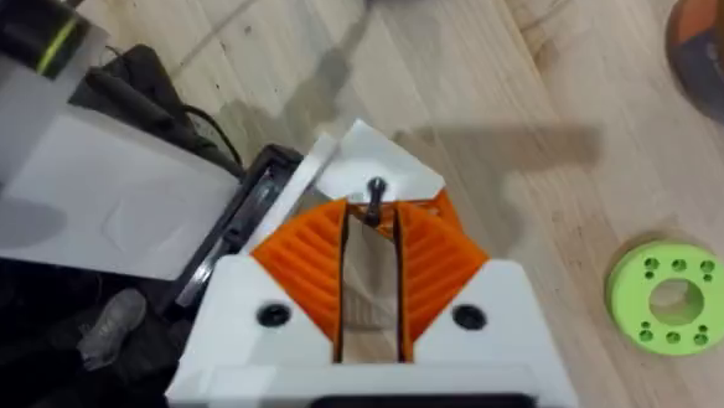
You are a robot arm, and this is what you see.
If you measured from the camera, would the black screw at (376, 194) or the spot at (584, 0) be closer? black screw at (376, 194)
What's the camera depth reading for the spot at (603, 248) (cm)? Leave out the unit. 37.0
For this photo, is the spot at (347, 110) or the spot at (309, 159) closer to the camera? spot at (309, 159)
Can you see whether the spot at (144, 22) or the spot at (70, 53) is farther from the camera? spot at (144, 22)
